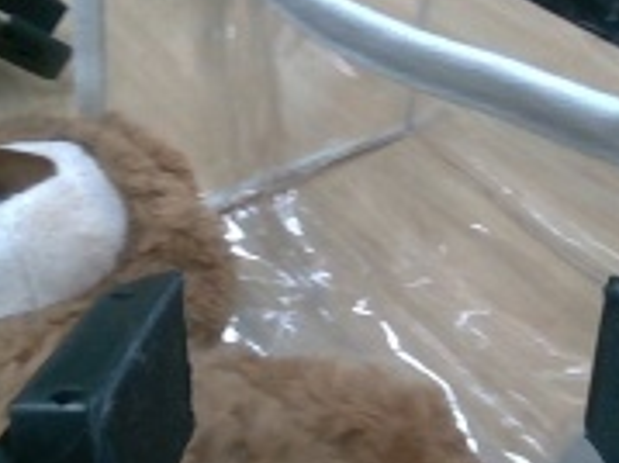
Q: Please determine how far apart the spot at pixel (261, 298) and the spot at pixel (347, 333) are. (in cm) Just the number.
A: 4.4
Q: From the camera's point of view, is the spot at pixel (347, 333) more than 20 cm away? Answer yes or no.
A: Yes.
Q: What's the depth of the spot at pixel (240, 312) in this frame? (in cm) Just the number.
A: 33.9
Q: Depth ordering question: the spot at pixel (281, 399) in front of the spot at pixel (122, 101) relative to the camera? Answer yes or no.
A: Yes.
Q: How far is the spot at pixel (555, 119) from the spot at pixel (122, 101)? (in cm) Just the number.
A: 38.7
